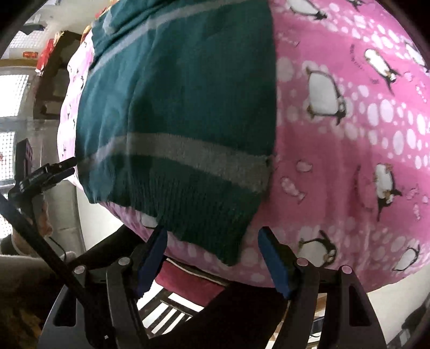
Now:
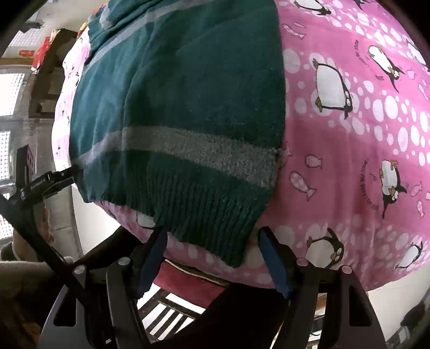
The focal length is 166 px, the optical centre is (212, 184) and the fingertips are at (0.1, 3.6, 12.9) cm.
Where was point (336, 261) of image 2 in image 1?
[330, 262]
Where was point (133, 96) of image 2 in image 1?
[136, 103]
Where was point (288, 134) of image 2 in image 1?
[279, 141]
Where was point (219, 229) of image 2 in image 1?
[215, 230]
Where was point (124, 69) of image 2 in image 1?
[127, 76]
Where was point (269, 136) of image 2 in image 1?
[261, 144]
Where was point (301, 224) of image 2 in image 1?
[292, 226]
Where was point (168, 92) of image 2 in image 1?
[169, 101]
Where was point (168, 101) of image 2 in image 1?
[169, 110]
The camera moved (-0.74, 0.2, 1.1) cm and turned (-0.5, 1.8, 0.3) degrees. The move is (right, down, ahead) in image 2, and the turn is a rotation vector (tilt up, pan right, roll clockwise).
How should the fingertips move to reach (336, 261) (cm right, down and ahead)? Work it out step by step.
Match in image 1: (330, 262)
Lens distortion: too large to triangulate
Depth by eye ≈ 10.9 cm
Right of the camera ≈ 11.7 cm
Down from the camera ≈ 7.2 cm
Offset = (right, down, depth) − fingertips = (11.7, 7.2, 10.9) − (0.1, 3.6, 12.9) = (11.6, 3.6, -2.0) cm
If I closed now, would that point be between the fingertips? no
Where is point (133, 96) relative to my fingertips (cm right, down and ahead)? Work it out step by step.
Match in image 1: (136, 103)
Lens distortion: too large to triangulate
Depth by eye ≈ 15.3 cm
Right of the camera ≈ -8.9 cm
Down from the camera ≈ -10.0 cm
Offset = (right, down, depth) − fingertips = (-8.9, -10.0, 15.3) − (0.1, 3.6, 12.9) = (-9.0, -13.6, 2.4) cm
If I closed now, would that point be between the fingertips? no
